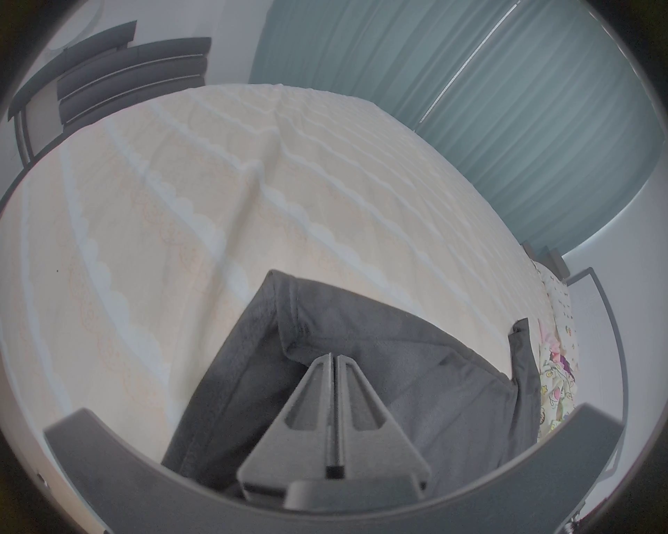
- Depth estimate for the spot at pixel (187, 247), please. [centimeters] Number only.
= 10.0
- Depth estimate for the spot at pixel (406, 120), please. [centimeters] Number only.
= 100.8
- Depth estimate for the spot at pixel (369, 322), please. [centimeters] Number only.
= 12.1
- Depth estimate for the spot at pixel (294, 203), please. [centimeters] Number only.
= 15.8
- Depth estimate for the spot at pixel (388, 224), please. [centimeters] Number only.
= 20.2
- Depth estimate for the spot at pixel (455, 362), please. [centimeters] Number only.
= 14.2
